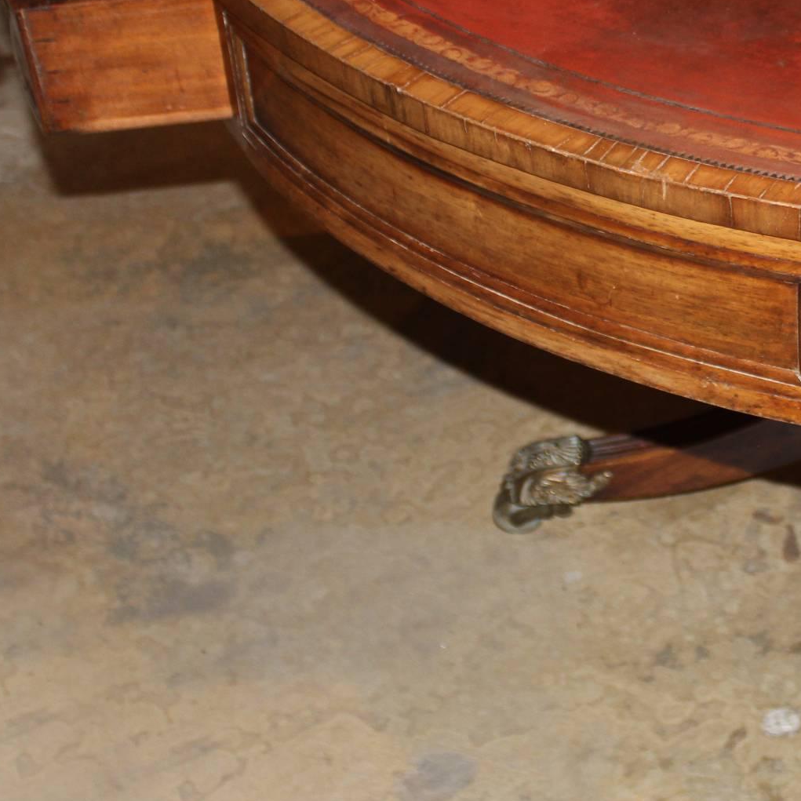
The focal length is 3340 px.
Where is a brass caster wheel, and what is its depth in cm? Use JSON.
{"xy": [546, 484], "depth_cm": 196.1}
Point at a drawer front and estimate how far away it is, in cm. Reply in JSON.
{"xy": [548, 261], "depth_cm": 151.6}
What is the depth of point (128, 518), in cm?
198.0
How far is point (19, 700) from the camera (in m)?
1.858
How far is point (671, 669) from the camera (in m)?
1.894
